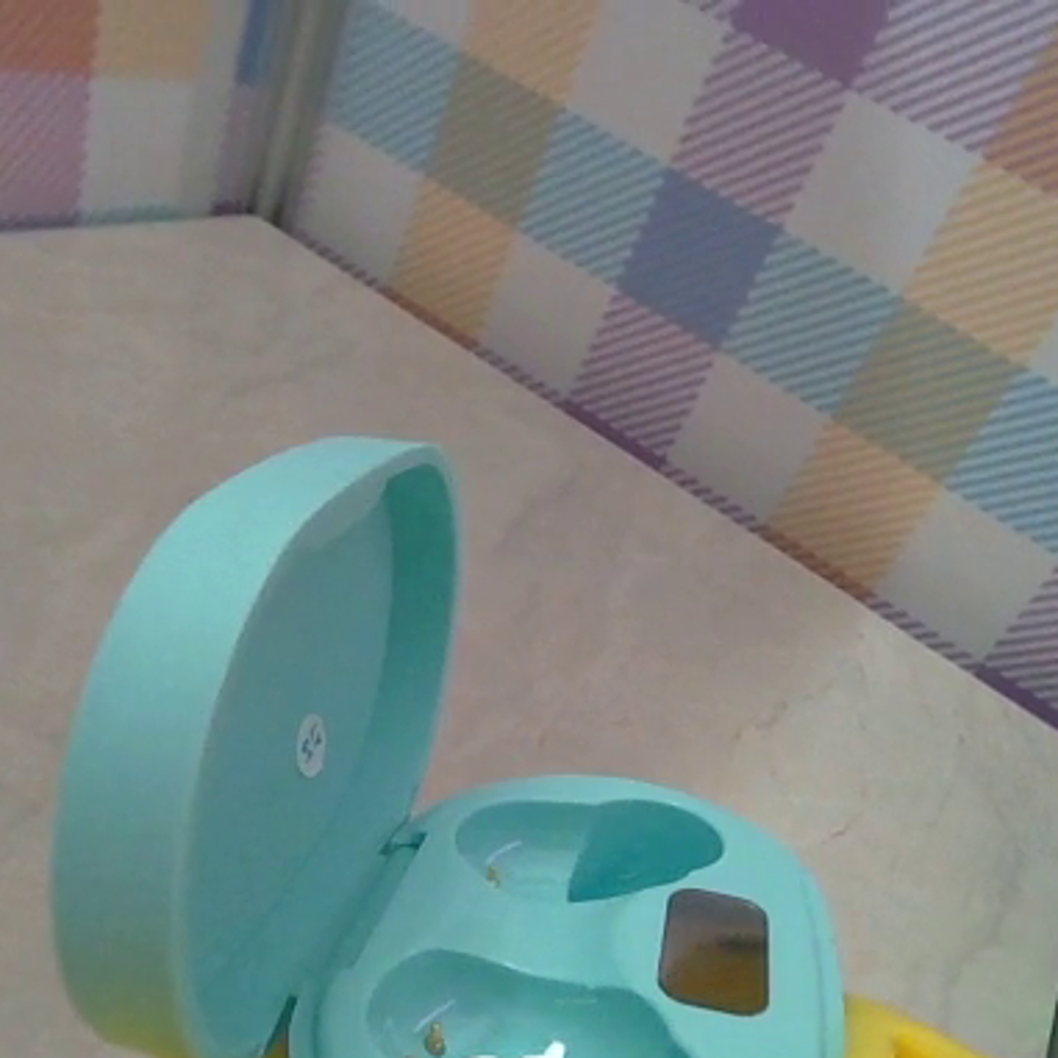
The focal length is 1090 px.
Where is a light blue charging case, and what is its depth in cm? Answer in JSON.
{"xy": [562, 992], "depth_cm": 8.0}
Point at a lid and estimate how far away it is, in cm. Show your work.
Location: (254, 728)
Edge pixels: (147, 1049), (350, 441)
Span in the image = sqrt((350 - 147)^2 + (1049 - 441)^2) = 641 px
Physical span ≈ 4.3 cm
Distance = focal length * physical span / span in the image = 1090 * 4.3 / 641 = 7.3 cm
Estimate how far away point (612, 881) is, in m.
0.11
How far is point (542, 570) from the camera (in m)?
0.59
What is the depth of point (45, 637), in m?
0.41
